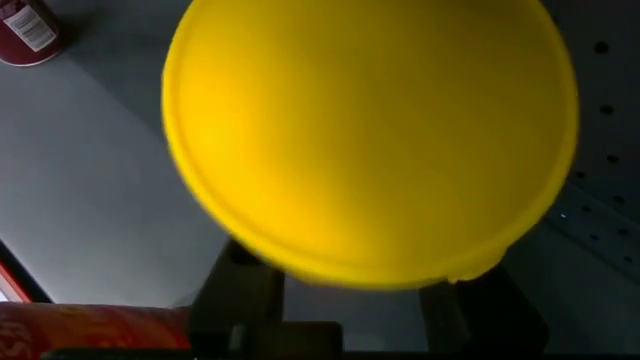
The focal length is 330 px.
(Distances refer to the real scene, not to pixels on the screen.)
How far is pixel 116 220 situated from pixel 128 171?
4.1 centimetres

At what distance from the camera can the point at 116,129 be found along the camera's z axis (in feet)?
0.931

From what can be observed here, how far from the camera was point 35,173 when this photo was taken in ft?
0.886

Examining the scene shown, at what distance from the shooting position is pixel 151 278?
234 millimetres

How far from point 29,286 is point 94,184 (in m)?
0.082

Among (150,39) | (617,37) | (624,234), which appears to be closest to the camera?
(617,37)

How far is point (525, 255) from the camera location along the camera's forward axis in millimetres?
242

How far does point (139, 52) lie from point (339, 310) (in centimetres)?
30.0

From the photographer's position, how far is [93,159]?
273 mm

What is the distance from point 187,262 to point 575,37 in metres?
0.266

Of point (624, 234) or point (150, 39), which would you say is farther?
point (150, 39)

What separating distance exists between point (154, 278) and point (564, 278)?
0.972ft

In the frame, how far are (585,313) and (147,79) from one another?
400 mm

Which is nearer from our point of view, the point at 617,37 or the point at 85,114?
the point at 617,37

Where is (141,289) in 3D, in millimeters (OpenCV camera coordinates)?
(-122, 74, 231)

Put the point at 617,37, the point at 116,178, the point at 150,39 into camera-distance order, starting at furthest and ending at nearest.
1. the point at 150,39
2. the point at 116,178
3. the point at 617,37

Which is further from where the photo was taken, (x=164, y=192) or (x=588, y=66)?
(x=164, y=192)

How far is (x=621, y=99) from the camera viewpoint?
16.1 cm

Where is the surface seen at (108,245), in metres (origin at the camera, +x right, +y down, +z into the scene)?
(-0.154, 0.045, 0.244)

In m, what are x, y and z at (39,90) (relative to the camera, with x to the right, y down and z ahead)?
(-0.254, -0.088, 0.303)

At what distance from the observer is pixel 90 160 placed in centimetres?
27.3

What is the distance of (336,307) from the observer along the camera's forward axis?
226 millimetres

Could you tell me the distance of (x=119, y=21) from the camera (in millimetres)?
336
